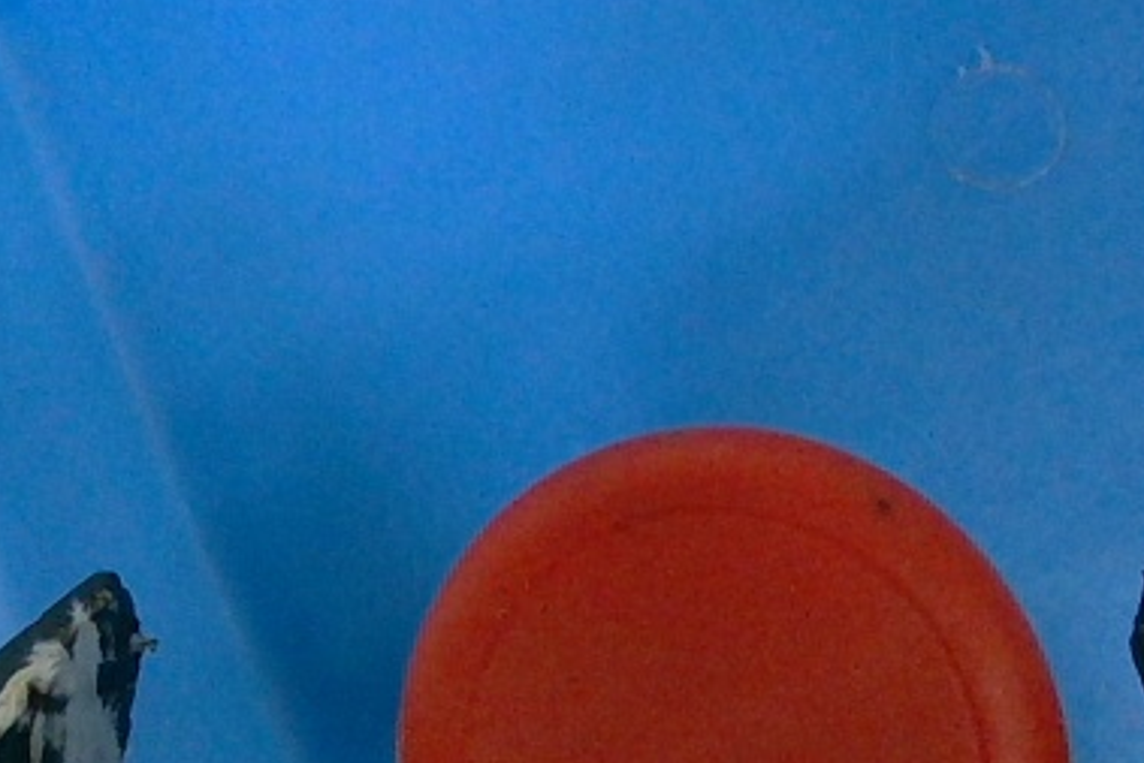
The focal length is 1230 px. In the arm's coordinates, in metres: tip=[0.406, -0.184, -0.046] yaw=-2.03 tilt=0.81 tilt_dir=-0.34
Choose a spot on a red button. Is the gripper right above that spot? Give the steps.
Red button: pixel (738, 752)
Going straight down, the gripper lands at: (650, 613)
Error right in the image ≈ 0.006 m
Error up in the image ≈ -0.008 m
Image right, in the arm's axes = (cos(yaw), sin(yaw)) = (cos(-2.03), sin(-2.03)) = (-0.443, -0.896)
Image up, in the arm's axes = (-sin(yaw), cos(yaw)) = (0.896, -0.443)
Move = error right × image right + error up × image up = 0.006 × (-0.443, -0.896) + (-0.008) × (0.896, -0.443) = (-0.010, -0.002) m
New position = tip + move = (0.406, -0.184) + (-0.010, -0.002) = (0.396, -0.186) m
Distance to move = √((-0.010)² + (-0.002)²) = 0.010 m
Lined up (within 0.02 m)? 0.010 < 0.02, so yes
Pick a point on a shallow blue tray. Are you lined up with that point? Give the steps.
Shallow blue tray: pixel (342, 52)
Going straight down, the gripper lands at: (650, 613)
Error right in the image ≈ -0.041 m
Error up in the image ≈ 0.078 m
Image right, in the arm's axes = (cos(yaw), sin(yaw)) = (cos(-2.03), sin(-2.03)) = (-0.443, -0.896)
Image up, in the arm's axes = (-sin(yaw), cos(yaw)) = (0.896, -0.443)
Move = error right × image right + error up × image up = -0.041 × (-0.443, -0.896) + 0.078 × (0.896, -0.443) = (0.088, 0.002) m
New position = tip + move = (0.406, -0.184) + (0.088, 0.002) = (0.494, -0.182) m
Distance to move = √(0.088² + 0.002²) = 0.088 m
Lined up (within 0.02 m)? 0.088 ≥ 0.02, so no
